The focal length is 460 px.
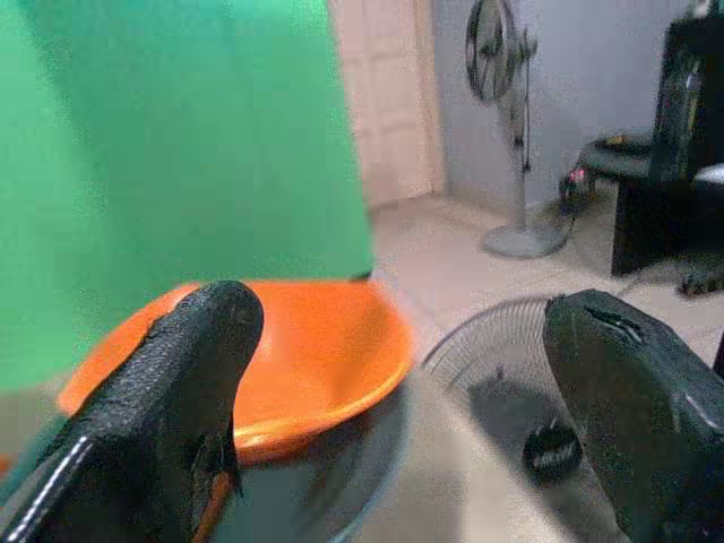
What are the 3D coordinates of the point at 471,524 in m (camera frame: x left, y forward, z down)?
(-0.050, 0.226, 0.123)

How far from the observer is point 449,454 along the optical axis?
0.263 m

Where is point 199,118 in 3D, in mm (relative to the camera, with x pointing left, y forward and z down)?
(133, 364, -122)

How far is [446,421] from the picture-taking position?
0.284 m

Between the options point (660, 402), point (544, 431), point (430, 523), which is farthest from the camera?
point (544, 431)

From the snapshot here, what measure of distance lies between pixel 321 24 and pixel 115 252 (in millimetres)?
251

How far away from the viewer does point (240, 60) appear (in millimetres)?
362

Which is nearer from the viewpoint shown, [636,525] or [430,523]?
[636,525]

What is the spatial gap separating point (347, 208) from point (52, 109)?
0.242 m

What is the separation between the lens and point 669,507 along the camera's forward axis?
0.065m

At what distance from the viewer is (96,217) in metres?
0.357

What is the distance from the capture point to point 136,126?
0.349m

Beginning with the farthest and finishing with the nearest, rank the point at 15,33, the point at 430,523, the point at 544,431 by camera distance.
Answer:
the point at 544,431
the point at 15,33
the point at 430,523

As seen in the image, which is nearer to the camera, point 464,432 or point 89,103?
point 464,432

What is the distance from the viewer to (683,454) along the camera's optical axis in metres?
0.062

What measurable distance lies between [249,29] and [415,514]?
0.355 meters

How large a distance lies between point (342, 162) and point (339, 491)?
282 mm

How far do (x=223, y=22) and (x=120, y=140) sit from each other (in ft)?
0.392

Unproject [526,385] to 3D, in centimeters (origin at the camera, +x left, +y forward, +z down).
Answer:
(-25.4, 74.0, 18.1)

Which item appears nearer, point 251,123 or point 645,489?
point 645,489

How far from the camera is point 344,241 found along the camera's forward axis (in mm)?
450

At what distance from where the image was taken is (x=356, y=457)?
254 millimetres

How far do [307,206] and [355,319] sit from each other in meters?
0.156
